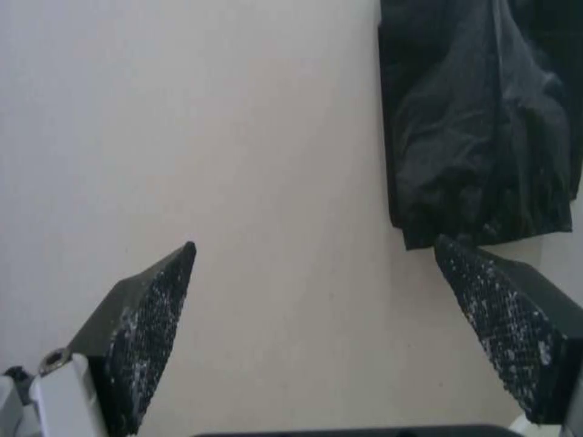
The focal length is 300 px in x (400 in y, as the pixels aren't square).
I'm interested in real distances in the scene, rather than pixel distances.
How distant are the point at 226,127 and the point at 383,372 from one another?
0.410m

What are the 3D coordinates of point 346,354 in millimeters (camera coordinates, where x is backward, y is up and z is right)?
(-511, -174, 96)

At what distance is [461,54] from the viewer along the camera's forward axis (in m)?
0.386

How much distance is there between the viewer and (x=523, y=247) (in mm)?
502

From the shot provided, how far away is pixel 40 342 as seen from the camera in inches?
18.34

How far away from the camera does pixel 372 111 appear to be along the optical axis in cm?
42.4

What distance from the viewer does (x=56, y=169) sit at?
0.408 meters

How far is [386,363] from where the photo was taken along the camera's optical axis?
0.522 metres

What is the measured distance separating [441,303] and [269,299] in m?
0.301

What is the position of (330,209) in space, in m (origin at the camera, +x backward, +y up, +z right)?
(-0.445, 0.012, 0.059)

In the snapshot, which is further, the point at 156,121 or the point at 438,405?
the point at 438,405

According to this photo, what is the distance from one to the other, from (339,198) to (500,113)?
223 millimetres

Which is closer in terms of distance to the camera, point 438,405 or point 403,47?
point 403,47

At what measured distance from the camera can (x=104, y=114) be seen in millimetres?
391

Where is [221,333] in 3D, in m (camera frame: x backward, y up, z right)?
(-0.482, -0.138, -0.112)

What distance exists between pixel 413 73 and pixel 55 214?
53.0 cm

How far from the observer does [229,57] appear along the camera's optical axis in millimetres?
374

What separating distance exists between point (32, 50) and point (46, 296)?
0.875ft

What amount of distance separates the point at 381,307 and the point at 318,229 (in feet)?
0.516

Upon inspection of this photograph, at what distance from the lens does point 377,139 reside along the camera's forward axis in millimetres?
436
